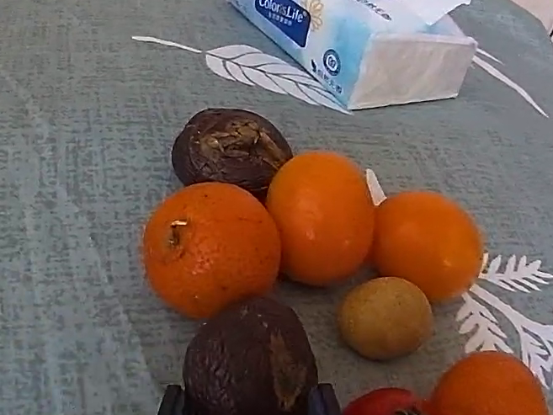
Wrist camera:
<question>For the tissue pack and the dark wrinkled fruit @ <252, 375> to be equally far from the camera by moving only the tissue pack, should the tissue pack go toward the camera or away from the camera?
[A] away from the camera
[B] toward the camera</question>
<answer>B</answer>
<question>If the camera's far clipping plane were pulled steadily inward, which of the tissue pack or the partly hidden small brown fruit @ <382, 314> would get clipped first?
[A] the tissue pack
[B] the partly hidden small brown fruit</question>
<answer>A</answer>
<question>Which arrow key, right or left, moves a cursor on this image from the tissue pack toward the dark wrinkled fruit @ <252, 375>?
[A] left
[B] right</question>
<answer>A</answer>
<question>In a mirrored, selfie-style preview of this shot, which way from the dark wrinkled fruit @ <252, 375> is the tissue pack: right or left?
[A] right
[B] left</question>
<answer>B</answer>
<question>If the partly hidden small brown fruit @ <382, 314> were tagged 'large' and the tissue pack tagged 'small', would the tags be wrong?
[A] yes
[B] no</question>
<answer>A</answer>
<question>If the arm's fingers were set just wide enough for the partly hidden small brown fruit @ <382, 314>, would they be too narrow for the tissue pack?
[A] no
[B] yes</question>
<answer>B</answer>
